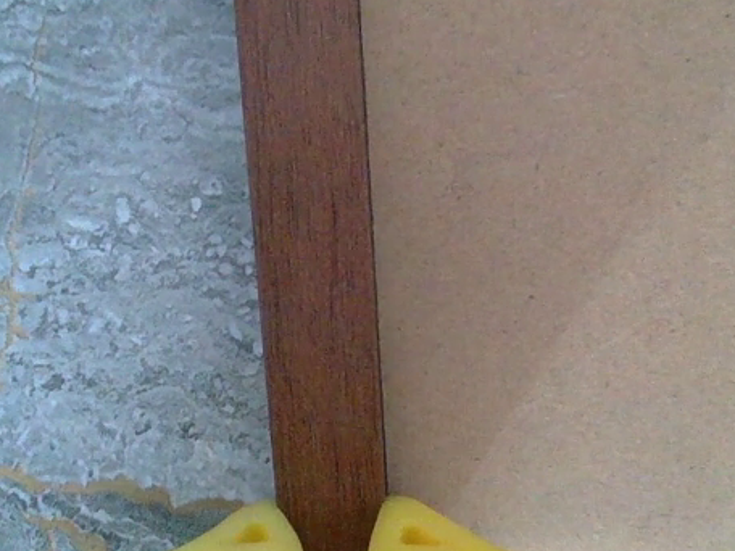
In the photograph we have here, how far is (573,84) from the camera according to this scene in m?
0.097

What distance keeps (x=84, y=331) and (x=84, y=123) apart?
0.031 metres

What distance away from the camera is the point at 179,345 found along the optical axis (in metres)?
0.096

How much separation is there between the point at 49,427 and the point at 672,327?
0.100 meters

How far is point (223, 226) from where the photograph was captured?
0.311 ft

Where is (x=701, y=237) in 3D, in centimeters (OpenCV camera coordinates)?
(5.2, -0.6, 10.2)

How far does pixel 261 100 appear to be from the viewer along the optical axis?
0.077 metres

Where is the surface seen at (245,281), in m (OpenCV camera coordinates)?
(-0.019, 0.001, 0.096)

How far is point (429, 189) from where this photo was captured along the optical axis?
97 millimetres

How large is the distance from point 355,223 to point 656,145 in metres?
0.051

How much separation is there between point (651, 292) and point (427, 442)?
4.2 centimetres

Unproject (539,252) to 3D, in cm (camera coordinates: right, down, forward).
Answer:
(2.6, -0.3, 10.0)

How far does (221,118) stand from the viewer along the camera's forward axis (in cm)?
9.3

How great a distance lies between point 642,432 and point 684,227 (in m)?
0.033

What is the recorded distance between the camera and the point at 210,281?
0.313ft

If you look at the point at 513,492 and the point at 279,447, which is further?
the point at 513,492

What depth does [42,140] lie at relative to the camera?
0.091 metres

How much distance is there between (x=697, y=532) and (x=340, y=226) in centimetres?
8.2

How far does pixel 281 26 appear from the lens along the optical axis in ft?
0.252
